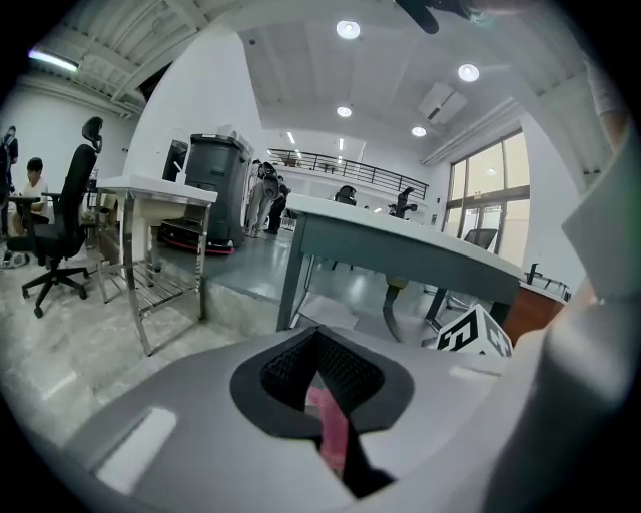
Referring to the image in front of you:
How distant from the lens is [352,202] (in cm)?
218.2

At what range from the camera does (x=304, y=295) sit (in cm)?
63.4

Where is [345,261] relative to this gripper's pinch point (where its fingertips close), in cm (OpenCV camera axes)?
(5.1, -3.8, 17.8)

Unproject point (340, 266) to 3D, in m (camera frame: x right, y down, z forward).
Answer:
(0.327, 0.171, 1.928)

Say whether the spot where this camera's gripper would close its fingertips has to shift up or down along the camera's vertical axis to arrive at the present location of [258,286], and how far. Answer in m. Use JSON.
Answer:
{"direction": "down", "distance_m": 0.150}

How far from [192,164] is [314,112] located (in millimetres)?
6654

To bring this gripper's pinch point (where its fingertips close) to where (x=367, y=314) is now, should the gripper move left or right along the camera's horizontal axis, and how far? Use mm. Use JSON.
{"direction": "right", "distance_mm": 212}

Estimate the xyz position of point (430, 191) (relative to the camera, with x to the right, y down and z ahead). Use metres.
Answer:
(4.949, -2.617, 5.299)

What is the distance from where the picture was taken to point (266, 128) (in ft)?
18.180

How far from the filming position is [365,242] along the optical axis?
277mm

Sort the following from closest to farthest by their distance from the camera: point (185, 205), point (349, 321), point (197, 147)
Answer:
1. point (349, 321)
2. point (185, 205)
3. point (197, 147)

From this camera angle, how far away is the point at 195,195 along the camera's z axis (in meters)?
0.574

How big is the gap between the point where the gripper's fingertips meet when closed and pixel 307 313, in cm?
43.2

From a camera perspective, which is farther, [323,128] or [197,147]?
[323,128]

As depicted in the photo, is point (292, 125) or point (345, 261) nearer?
point (345, 261)

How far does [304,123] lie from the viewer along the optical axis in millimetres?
5289

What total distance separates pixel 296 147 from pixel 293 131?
92.0 cm

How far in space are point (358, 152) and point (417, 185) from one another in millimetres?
3041

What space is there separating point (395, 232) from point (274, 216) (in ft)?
12.441

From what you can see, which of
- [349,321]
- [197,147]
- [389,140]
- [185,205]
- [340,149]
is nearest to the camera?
[349,321]

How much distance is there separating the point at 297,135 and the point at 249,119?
4460mm

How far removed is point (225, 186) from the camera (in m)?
1.087

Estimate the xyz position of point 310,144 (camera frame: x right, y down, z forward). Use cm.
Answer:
(-17.3, -516.7, 632.2)

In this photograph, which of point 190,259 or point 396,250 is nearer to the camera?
point 396,250

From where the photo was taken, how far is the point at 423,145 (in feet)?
15.914

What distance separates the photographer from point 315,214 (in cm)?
27.7

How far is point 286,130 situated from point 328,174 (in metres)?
2.772
